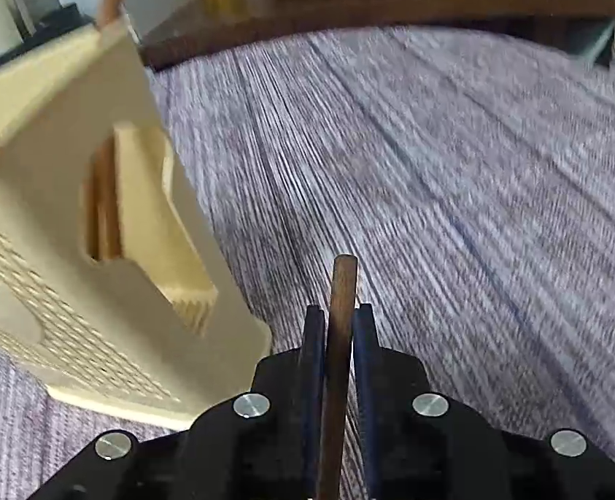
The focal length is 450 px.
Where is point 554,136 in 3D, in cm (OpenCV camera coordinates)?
(16.0, -7.1, 25.3)

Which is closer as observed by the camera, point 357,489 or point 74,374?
point 357,489

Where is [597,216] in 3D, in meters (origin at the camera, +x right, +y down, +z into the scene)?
(0.153, -0.015, 0.202)

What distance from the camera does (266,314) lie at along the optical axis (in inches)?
8.83

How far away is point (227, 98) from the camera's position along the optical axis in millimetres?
406

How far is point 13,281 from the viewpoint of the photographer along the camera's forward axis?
0.11 m

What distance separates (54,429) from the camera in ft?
0.67

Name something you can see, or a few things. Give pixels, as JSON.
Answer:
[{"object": "brown wooden chopstick", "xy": [330, 435]}]

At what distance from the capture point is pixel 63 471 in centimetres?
6.4

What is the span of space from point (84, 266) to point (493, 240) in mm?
187

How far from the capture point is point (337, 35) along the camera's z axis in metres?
0.45

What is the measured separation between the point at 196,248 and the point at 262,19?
1.746 ft

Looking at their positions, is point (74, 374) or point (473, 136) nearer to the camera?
point (74, 374)

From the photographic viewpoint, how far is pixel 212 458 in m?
0.07

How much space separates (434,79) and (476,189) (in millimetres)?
142

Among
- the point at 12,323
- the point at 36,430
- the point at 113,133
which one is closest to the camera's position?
the point at 113,133

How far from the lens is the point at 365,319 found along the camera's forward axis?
11.7cm

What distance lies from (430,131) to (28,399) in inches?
12.34
